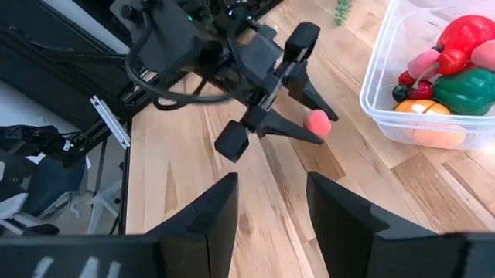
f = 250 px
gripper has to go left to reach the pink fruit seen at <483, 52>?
No.
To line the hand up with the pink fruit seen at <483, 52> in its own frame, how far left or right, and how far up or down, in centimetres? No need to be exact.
21 centimetres to the right, 5 centimetres up.
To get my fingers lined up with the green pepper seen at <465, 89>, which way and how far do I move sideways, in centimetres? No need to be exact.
20 centimetres to the right.
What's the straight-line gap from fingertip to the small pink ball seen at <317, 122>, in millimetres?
186 millimetres.
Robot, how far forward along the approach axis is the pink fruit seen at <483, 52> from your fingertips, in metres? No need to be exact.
0.16 metres.
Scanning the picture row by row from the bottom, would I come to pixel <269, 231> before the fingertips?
Yes.
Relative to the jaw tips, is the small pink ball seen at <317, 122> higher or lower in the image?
Higher.
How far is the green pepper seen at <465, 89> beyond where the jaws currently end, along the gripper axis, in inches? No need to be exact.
6 inches.
